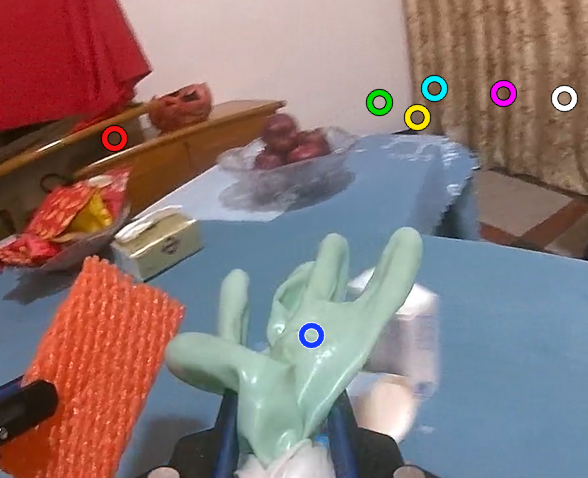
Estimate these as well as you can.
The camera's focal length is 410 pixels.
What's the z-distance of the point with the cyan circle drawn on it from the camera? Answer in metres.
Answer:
2.36 meters
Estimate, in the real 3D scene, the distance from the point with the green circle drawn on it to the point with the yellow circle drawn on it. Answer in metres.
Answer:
0.35 meters
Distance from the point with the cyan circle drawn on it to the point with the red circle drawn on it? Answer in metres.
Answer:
1.93 meters
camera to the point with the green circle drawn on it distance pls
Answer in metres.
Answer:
2.39 meters
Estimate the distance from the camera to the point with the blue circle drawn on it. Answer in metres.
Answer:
0.12 meters
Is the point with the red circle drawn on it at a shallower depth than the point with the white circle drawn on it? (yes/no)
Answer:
yes
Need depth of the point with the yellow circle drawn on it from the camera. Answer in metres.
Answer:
2.56 meters
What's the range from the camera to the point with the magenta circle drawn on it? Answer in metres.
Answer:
1.96 meters
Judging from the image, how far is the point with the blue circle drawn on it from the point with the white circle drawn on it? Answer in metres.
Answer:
2.22 meters
